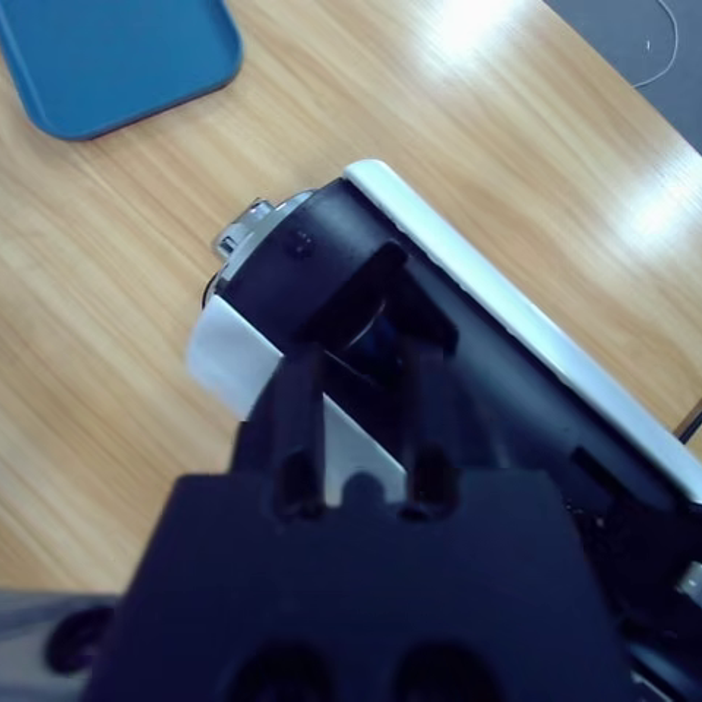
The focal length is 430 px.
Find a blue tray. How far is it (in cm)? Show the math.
Location: (116, 60)
Edge pixels: (9, 70), (239, 70)
Span in pixels = 239 - 9 = 230 px
Physical span ~ 17.2 cm
Distance = focal length * physical span / span in pixels = 430 * 17.2 / 230 = 32.2 cm
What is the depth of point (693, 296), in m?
0.37
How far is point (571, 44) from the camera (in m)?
0.38
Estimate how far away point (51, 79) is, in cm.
32.7
